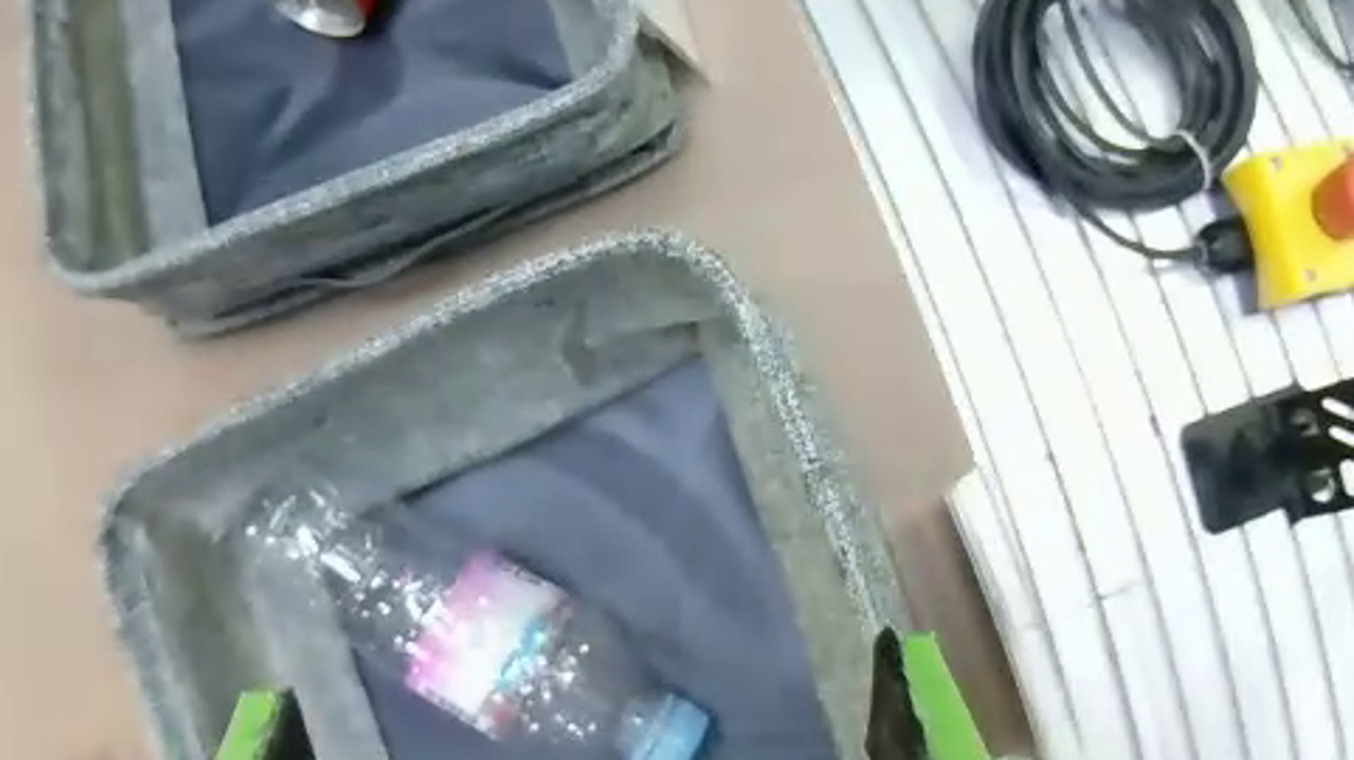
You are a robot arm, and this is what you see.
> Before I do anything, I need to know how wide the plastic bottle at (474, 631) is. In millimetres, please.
Looks like 52 millimetres.
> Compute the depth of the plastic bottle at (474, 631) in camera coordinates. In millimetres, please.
Depth: 314 millimetres.
